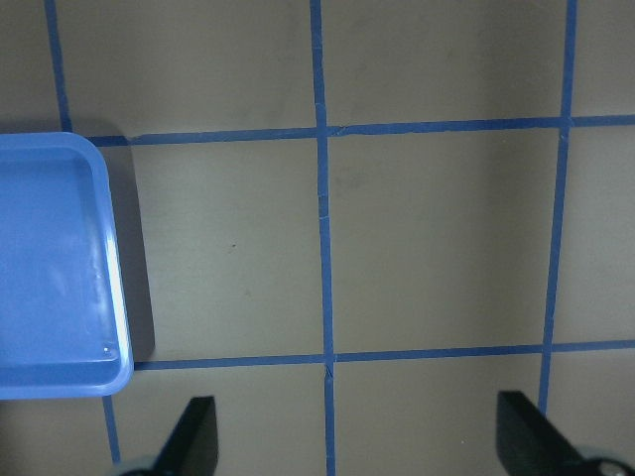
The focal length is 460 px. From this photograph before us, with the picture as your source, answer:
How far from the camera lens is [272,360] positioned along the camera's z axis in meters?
0.505

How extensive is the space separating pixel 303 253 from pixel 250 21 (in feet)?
0.747

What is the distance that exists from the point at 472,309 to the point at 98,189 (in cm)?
39.4

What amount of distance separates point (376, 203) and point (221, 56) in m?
0.205

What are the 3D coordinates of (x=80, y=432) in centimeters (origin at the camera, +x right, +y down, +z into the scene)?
(-27.1, 22.1, 52.1)

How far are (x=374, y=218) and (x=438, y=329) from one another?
0.143 meters

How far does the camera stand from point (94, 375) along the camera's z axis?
1.581 feet

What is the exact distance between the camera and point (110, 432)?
52.2cm

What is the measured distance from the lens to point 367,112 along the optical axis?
0.448 meters

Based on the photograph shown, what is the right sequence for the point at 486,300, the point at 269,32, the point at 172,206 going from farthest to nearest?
1. the point at 486,300
2. the point at 172,206
3. the point at 269,32

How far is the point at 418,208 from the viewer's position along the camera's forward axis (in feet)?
1.542

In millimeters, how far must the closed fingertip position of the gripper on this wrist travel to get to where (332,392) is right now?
373

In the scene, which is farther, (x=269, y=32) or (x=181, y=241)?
(x=181, y=241)

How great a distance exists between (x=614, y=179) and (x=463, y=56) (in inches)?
7.91

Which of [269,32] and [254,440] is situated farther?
[254,440]

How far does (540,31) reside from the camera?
0.433 m

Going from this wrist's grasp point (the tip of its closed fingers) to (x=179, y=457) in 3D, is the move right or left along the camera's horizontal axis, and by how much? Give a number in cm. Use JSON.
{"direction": "left", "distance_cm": 4.6}

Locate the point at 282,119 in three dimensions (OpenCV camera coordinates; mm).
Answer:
(-36, -115, 447)

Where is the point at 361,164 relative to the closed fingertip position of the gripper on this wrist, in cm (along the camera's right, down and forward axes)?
(3.0, -13.1, 29.9)

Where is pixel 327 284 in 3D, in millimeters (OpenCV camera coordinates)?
(9, 49, 487)

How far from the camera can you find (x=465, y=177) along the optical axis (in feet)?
1.521

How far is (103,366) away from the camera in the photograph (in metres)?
0.489

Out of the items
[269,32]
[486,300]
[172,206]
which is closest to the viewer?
[269,32]

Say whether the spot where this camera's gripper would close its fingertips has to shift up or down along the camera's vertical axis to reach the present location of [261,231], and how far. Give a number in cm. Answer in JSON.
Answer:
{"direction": "up", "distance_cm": 6.4}

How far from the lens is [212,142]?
1.479 feet

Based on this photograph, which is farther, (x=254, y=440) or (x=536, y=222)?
(x=254, y=440)

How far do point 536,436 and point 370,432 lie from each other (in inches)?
17.52
